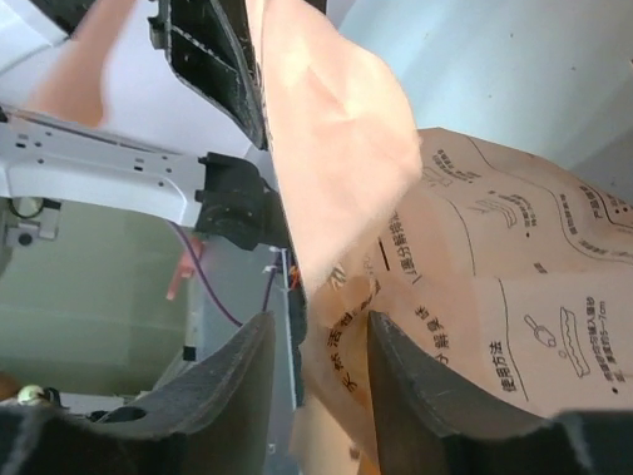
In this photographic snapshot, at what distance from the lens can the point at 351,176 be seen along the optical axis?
129 millimetres

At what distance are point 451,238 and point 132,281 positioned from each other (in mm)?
1704

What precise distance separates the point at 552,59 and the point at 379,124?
0.28 m

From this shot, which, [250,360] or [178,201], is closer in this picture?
[250,360]

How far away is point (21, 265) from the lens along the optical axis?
155.0 cm

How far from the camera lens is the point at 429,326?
0.476ft

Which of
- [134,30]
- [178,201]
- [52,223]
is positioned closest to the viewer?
[178,201]

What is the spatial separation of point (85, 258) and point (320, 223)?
1.67m

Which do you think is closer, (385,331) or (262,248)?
(385,331)

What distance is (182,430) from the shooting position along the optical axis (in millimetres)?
60

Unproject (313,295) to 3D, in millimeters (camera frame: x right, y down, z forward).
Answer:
(-1, 16, 139)

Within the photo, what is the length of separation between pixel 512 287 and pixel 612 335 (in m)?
0.04

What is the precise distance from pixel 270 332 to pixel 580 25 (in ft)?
1.04

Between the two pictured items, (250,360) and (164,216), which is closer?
(250,360)

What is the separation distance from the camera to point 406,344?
0.11 m

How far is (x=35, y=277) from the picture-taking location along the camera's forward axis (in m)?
1.59

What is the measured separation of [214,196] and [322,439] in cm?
42.1

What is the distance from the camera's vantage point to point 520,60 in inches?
14.61

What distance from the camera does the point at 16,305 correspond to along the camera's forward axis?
1.61m

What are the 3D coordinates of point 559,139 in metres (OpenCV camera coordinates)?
(0.161, -0.065, 0.324)

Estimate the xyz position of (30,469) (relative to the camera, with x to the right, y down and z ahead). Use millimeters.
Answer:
(-20, 16, 33)

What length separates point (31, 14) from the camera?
0.33 metres

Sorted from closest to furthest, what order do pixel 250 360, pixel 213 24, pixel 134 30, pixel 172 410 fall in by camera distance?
pixel 172 410 < pixel 250 360 < pixel 213 24 < pixel 134 30
